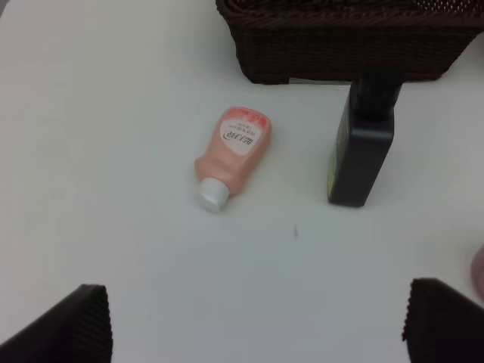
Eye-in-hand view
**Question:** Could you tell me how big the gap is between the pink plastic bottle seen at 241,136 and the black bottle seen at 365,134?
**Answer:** about 6 centimeters

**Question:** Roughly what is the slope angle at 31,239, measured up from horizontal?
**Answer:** about 0°

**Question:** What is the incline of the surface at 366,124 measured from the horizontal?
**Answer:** about 14°

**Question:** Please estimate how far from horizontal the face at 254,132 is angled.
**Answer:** about 10°

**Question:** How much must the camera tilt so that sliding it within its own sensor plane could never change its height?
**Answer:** about 35°

